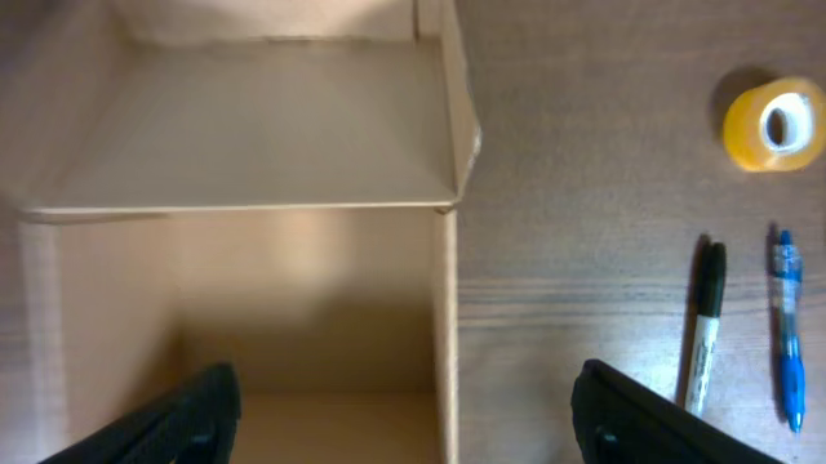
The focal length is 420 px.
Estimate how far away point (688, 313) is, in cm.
29.3
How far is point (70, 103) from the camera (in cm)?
21.2
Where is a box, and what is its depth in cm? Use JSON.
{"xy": [239, 134], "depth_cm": 21.6}
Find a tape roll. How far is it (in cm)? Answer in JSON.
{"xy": [776, 121], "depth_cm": 27.5}
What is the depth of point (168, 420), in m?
0.068
